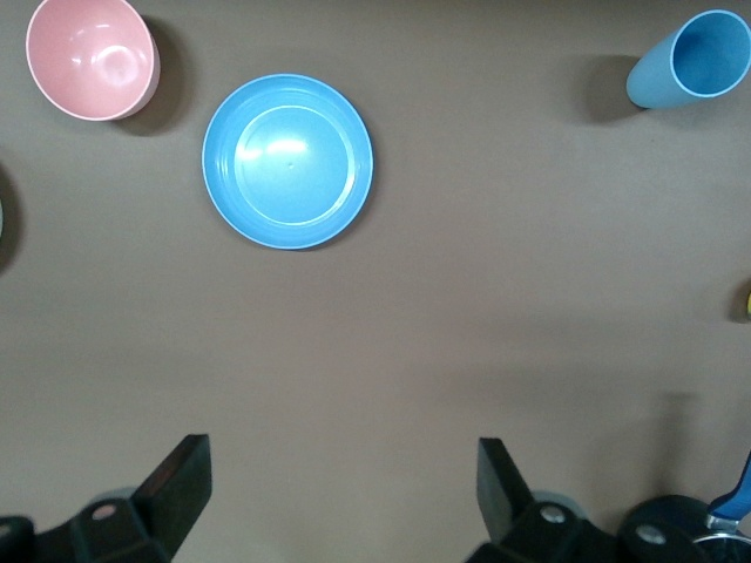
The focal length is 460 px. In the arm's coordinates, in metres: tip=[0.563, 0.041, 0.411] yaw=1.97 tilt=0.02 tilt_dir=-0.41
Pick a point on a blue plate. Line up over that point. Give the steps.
Blue plate: at (288, 151)
Going straight down, the gripper lands at: (372, 287)
Error right in the picture ~ -0.098 m
Error up in the picture ~ 0.166 m
Picture right, in the arm's axes = (cos(yaw), sin(yaw)) = (cos(1.97), sin(1.97)) = (-0.389, 0.921)
Picture up, in the arm's axes = (-sin(yaw), cos(yaw)) = (-0.921, -0.389)
Move = error right * picture right + error up * picture up = -0.098 * (-0.389, 0.921) + 0.166 * (-0.921, -0.389) = (-0.115, -0.155) m
Goal = tip + move = (0.563, 0.041) + (-0.115, -0.155) = (0.448, -0.114) m
Distance to move = sqrt((-0.115)**2 + (-0.155)**2) = 0.193 m
Lined up already (within 0.02 m)? 0.193 >= 0.02, so no
